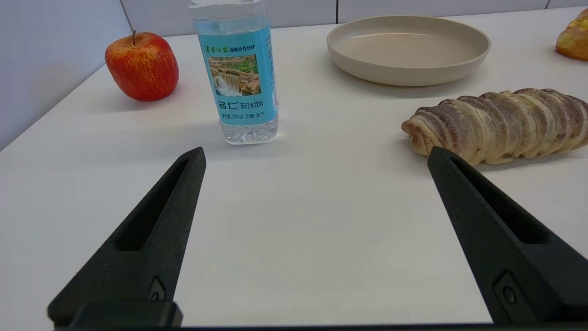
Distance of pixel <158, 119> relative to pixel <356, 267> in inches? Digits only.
11.2

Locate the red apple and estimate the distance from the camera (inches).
<143, 65>, 13.4 inches

